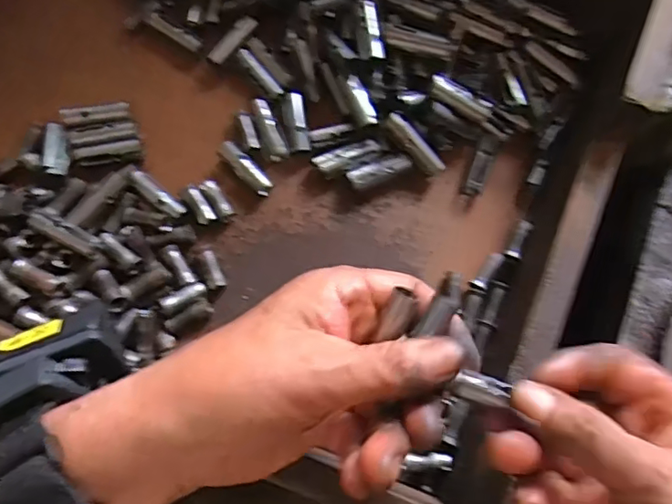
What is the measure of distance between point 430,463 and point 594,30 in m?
0.27

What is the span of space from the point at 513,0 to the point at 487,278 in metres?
0.17

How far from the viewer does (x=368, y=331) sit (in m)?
0.23

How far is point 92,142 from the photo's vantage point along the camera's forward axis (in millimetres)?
334

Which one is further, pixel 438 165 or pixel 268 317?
pixel 438 165

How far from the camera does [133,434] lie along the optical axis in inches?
7.89

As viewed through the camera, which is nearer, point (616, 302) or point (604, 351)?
point (604, 351)

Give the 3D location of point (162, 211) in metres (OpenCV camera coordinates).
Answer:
(-0.098, -0.023, 0.324)

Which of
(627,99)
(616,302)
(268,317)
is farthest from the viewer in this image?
(616,302)

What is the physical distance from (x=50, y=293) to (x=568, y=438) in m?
0.25

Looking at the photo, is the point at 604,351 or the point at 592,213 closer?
the point at 604,351

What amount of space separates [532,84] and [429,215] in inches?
3.93

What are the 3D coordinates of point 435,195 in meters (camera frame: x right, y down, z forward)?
(0.061, -0.034, 0.342)

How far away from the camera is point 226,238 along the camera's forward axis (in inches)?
13.07

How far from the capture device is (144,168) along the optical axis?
340 mm

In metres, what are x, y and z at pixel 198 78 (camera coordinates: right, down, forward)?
(-0.084, -0.107, 0.352)

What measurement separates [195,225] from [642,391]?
241mm

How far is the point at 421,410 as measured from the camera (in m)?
0.21

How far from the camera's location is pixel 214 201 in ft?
1.07

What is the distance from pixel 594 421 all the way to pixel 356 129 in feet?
0.68

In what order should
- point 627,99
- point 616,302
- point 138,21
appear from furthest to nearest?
point 138,21
point 616,302
point 627,99

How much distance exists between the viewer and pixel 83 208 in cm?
31.4

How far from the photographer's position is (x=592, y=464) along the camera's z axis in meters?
0.19
